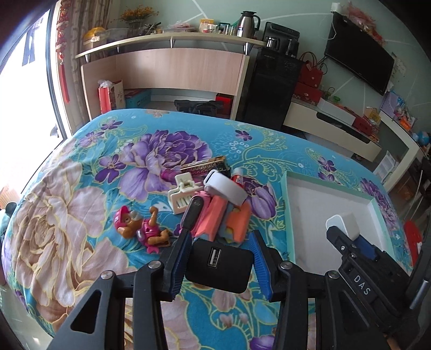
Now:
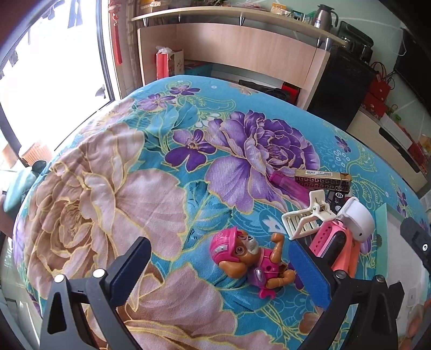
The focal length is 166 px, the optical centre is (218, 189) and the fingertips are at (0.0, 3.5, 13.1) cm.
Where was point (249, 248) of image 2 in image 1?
[131, 217]
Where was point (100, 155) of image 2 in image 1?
[56, 183]
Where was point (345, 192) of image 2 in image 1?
[223, 171]
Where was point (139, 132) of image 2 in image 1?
[79, 164]
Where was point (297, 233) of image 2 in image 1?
[174, 207]
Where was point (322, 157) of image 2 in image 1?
[215, 150]
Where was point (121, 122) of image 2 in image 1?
[67, 159]
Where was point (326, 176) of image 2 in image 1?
[204, 163]
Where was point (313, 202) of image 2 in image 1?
[179, 182]
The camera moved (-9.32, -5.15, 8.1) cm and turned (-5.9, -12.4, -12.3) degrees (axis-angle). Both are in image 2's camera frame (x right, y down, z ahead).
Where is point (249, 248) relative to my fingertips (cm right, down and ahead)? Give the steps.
In image 1: (131, 217)
Lens distortion: too large to triangulate
Depth by eye ≈ 12.4 cm
Right of the camera ≈ 2.4 cm
Down from the camera ≈ 4.7 cm
Offset = (right, down, depth) − fingertips = (2.4, 4.7, 12.4) − (0.0, 3.5, 13.1) = (2.4, 1.2, -0.7) cm
Between the fingers? maybe
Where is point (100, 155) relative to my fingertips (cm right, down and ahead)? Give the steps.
In image 1: (56, 183)
Lens distortion: too large to triangulate
Depth by eye ≈ 18.5 cm
Right of the camera ≈ -16.5 cm
Down from the camera ≈ -4.9 cm
Offset = (right, down, depth) − fingertips = (-16.5, -4.9, 18.5) − (0.0, 3.5, 13.1) = (-16.5, -8.4, 5.4) cm
Between the fingers? no
